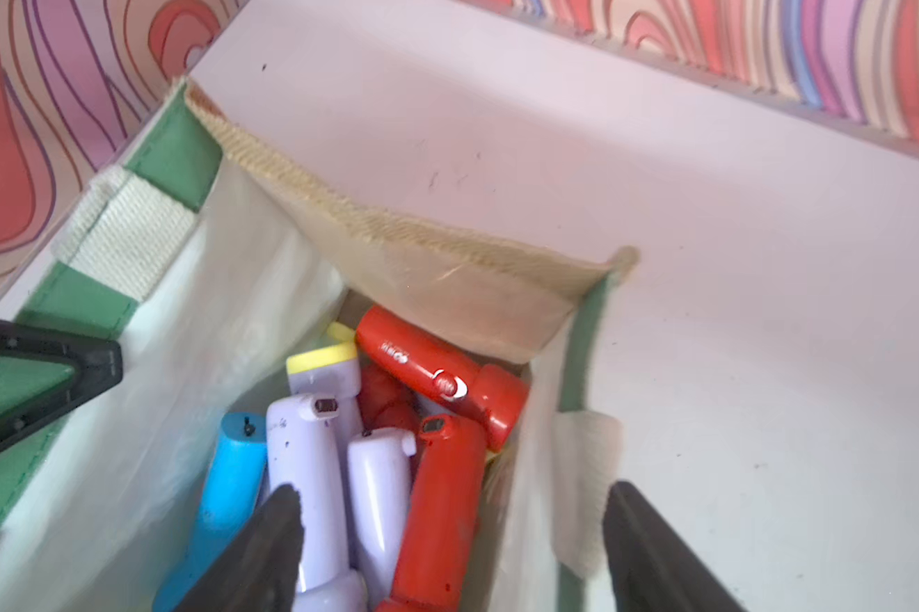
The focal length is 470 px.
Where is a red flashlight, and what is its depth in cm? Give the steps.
Position in the image: (484, 393)
Opposite edges: (367, 311), (515, 421)
Apparent size = sqrt((515 - 367)^2 + (421 - 311)^2) = 184 px
Physical size: about 11.9 cm
Distance from the camera = focal length * physical size / apparent size = 470 * 11.9 / 184 = 30.4 cm
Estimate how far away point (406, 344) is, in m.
0.31
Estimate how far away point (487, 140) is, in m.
0.46
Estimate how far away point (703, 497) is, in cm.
33.2
